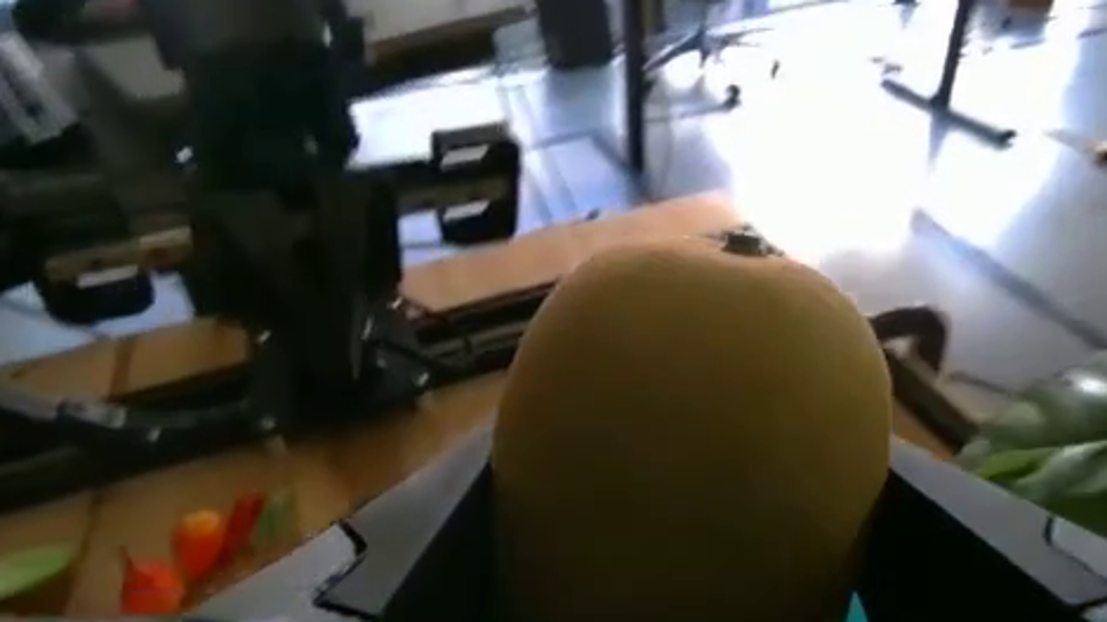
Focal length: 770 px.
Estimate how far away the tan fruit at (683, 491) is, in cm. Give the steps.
Physical size ≈ 4.3 cm
Edge pixels: (495, 491), (879, 491)
Apparent size = 879 − 495 = 384 px
Depth = focal length × physical size ÷ apparent size = 770 × 4.3 ÷ 384 = 8.6 cm
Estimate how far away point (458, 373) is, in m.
0.578
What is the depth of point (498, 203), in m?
0.334
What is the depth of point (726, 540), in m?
0.079
